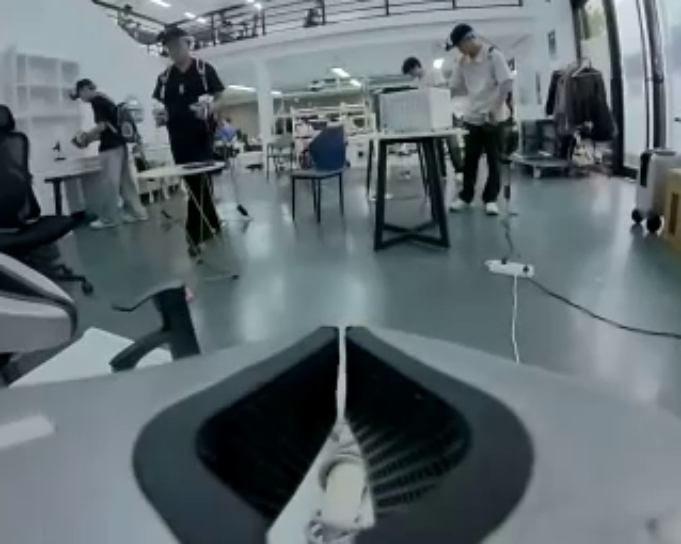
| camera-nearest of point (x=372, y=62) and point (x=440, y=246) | point (x=440, y=246) |
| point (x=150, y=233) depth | 2.7 m |
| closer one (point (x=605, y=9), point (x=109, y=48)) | point (x=605, y=9) |
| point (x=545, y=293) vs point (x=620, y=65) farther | point (x=620, y=65) |
